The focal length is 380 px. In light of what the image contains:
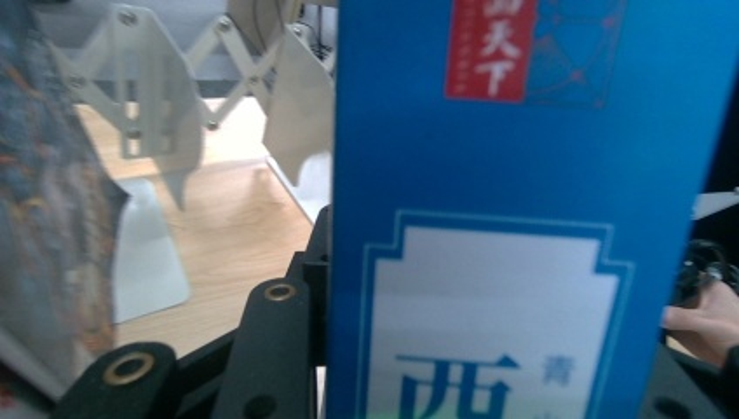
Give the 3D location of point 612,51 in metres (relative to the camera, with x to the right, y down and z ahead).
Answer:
(0.027, -0.017, 0.041)

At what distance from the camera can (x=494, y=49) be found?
0.04 m

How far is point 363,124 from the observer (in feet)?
0.15

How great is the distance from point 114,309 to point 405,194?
0.971 feet

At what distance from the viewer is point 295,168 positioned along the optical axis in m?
0.38

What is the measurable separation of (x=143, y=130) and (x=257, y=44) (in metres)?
1.63

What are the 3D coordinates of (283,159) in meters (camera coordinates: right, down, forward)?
(-0.090, -0.052, 0.392)

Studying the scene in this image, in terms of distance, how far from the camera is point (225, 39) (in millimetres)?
310

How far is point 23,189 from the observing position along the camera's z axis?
0.545 feet

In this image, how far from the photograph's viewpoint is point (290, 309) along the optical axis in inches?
2.98

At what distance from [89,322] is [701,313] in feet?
1.51

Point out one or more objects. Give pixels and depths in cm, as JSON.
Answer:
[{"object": "blue book", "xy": [513, 210], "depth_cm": 4.7}, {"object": "white rack", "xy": [149, 149], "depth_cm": 33.6}]

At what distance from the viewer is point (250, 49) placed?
1831mm

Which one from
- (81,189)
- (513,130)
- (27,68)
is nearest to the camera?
(513,130)

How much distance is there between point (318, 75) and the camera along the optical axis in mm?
314

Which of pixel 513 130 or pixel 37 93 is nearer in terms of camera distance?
pixel 513 130

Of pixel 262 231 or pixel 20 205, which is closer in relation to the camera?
pixel 20 205
